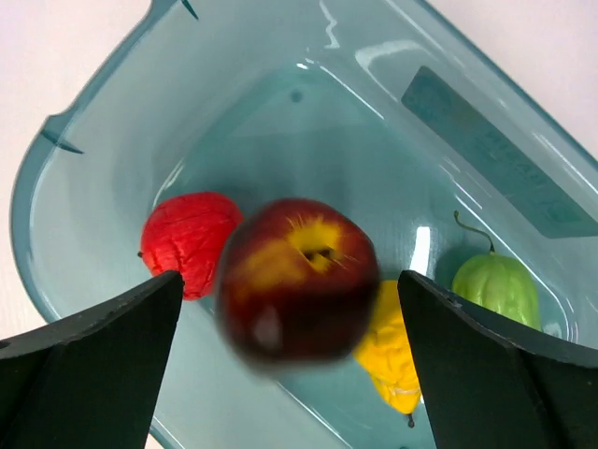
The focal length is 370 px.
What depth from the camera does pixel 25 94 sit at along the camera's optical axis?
27.7 centimetres

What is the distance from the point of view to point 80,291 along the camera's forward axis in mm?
210

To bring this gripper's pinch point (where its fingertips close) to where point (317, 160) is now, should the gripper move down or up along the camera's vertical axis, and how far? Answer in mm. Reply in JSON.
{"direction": "up", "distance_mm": 68}

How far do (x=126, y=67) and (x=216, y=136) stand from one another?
8.2 centimetres

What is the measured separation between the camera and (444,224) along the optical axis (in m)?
0.25

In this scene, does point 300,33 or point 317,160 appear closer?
point 300,33

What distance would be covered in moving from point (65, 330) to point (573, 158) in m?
0.21

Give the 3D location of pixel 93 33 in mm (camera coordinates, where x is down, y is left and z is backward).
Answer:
(-145, 153, -269)

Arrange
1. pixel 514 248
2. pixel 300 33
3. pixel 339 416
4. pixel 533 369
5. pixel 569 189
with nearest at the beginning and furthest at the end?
pixel 533 369 < pixel 569 189 < pixel 300 33 < pixel 514 248 < pixel 339 416

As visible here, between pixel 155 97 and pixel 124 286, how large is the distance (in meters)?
0.15

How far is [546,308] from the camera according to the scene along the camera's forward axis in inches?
9.78

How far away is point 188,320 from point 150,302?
0.558 ft

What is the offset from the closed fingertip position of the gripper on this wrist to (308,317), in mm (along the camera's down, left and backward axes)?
(18, -8, -5)

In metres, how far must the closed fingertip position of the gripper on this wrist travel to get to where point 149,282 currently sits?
0.05

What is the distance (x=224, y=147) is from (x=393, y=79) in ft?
0.41

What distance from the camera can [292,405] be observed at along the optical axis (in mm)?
271

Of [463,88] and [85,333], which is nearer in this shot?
[85,333]

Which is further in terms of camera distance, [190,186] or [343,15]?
[190,186]

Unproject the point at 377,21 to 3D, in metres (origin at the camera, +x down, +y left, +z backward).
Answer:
(-0.105, -0.040, -0.186)

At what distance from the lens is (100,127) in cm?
19.9

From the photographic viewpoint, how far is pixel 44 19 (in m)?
0.27

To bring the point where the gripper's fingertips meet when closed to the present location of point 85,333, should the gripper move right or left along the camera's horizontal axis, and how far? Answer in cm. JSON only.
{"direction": "left", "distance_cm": 4.5}

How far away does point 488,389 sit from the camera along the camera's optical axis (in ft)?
0.27

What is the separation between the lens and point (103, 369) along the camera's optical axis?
8.7cm

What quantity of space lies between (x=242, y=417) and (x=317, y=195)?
0.18m

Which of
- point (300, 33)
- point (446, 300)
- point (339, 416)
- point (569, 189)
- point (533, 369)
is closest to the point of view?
point (533, 369)

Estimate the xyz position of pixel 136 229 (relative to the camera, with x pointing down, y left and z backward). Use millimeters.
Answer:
(1, 122, -275)
